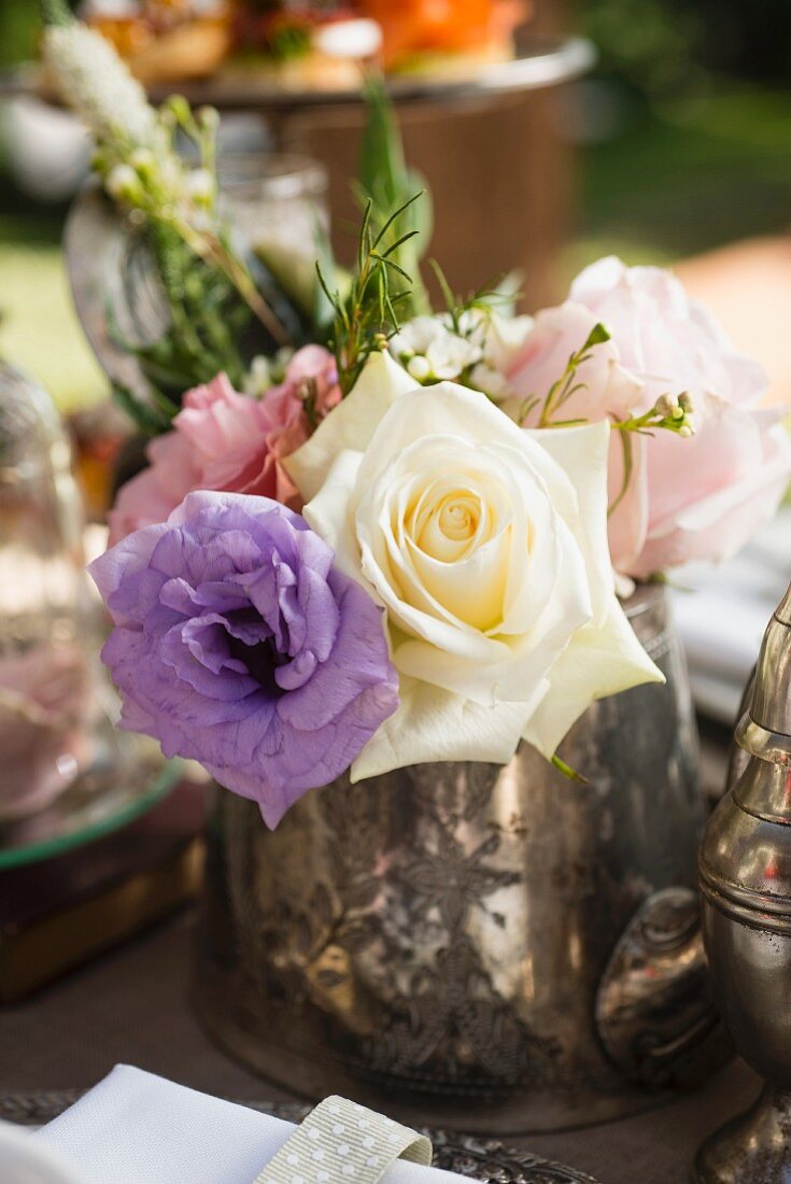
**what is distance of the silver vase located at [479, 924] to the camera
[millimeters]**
Looks like 547 millimeters.

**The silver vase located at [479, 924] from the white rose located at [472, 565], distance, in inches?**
~4.3 inches

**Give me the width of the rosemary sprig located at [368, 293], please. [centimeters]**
Roughly 2.2 centimeters.

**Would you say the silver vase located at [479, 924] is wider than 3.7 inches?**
Yes

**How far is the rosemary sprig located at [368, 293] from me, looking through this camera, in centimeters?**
The camera is 57.8 centimeters from the rosemary sprig located at [368, 293].

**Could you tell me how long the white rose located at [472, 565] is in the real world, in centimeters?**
Looks like 9.4 centimeters.

